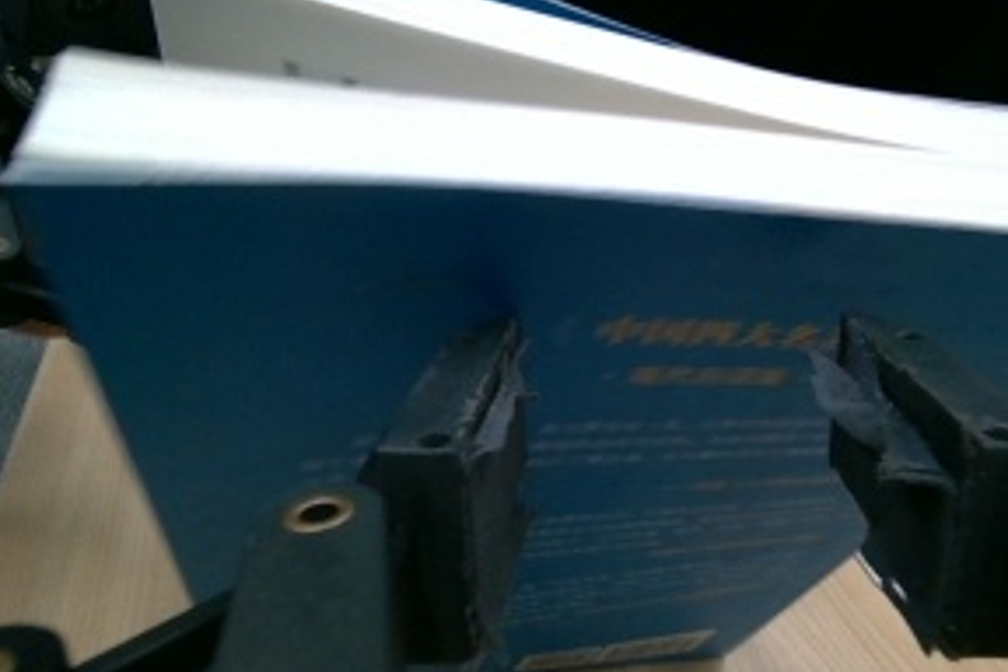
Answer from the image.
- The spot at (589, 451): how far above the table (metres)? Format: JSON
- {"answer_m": 0.151}
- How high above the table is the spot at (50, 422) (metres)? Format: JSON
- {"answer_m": 0.000}
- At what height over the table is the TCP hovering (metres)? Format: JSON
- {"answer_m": 0.198}
